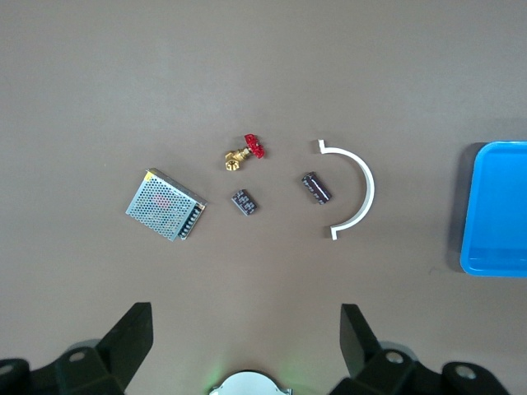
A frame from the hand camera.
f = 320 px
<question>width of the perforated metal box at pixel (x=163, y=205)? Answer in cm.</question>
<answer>Close to 12.7 cm.</answer>
